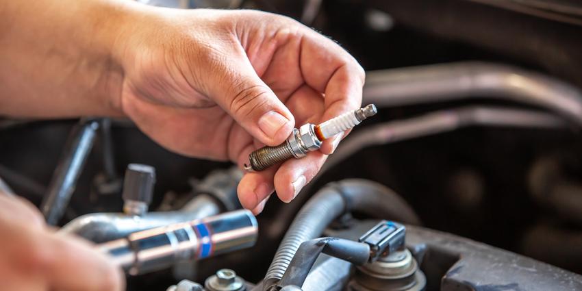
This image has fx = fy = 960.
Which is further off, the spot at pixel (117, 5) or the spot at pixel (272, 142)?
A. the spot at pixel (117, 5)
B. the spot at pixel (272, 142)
A

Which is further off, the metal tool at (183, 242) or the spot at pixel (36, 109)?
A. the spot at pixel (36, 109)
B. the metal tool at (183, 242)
A

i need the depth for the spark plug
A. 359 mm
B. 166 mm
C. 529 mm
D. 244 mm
C

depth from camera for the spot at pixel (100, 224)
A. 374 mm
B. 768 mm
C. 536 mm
C

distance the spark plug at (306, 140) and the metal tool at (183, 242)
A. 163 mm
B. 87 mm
B

